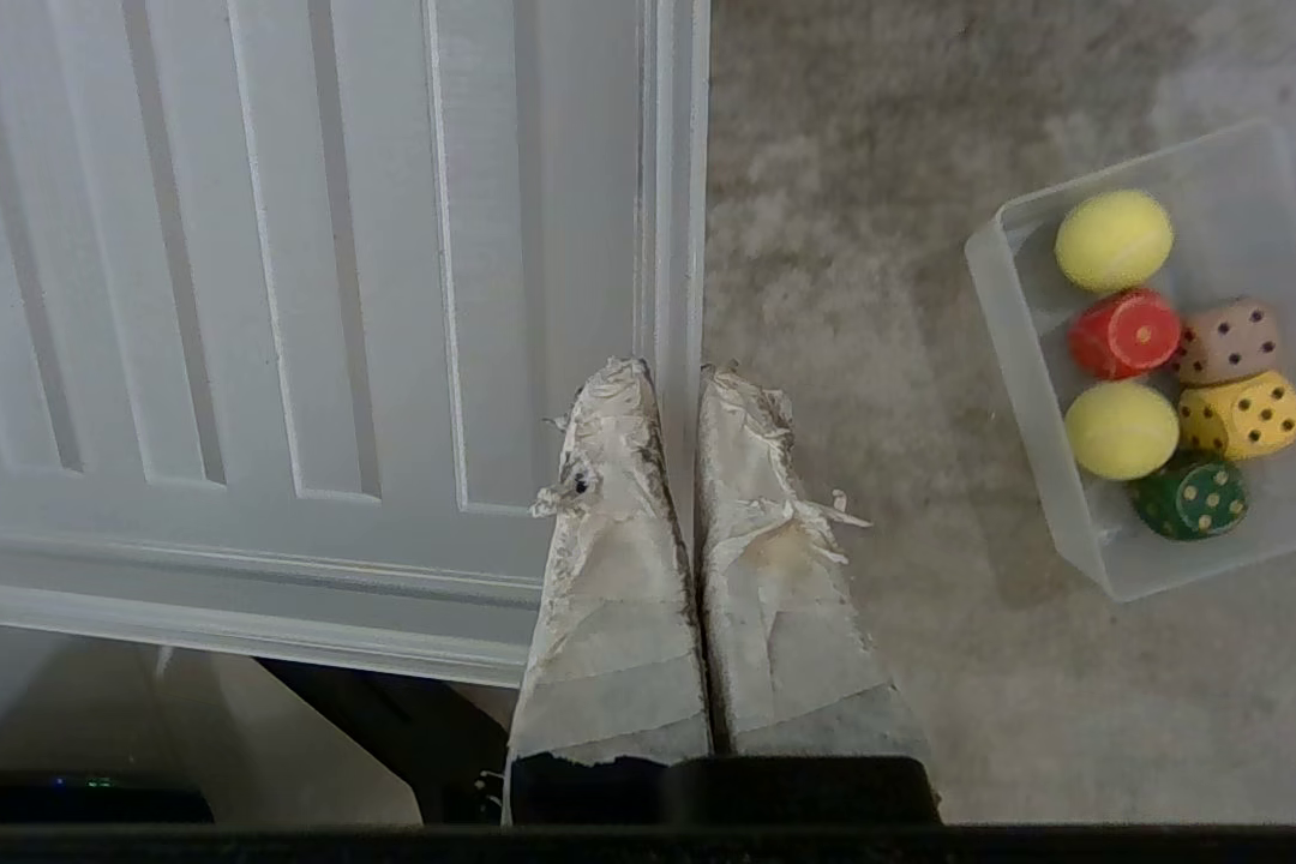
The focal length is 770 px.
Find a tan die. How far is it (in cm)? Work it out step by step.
Location: (1228, 341)
Endpoints: (1217, 305), (1234, 379)
Apparent size = √((1234 - 1217)² + (379 - 305)²) = 76 px
True size ≈ 5.0 cm
Depth = focal length · true size / apparent size = 770 · 5.0 / 76 = 50.7 cm
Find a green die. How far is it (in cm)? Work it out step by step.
Location: (1192, 496)
Endpoints: (1170, 462), (1215, 535)
Apparent size = √((1215 - 1170)² + (535 - 462)²) = 86 px
True size ≈ 5.4 cm
Depth = focal length · true size / apparent size = 770 · 5.4 / 86 = 48.3 cm
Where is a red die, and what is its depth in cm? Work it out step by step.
Location: (1127, 335)
Endpoints: (1106, 299), (1144, 375)
Apparent size = √((1144 - 1106)² + (375 - 299)²) = 85 px
True size ≈ 5.5 cm
Depth = focal length · true size / apparent size = 770 · 5.5 / 85 = 49.8 cm
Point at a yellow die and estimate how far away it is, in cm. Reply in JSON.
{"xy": [1240, 415], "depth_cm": 49.4}
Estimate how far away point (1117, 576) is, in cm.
51.3
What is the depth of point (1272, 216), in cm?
47.8
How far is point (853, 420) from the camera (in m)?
0.562
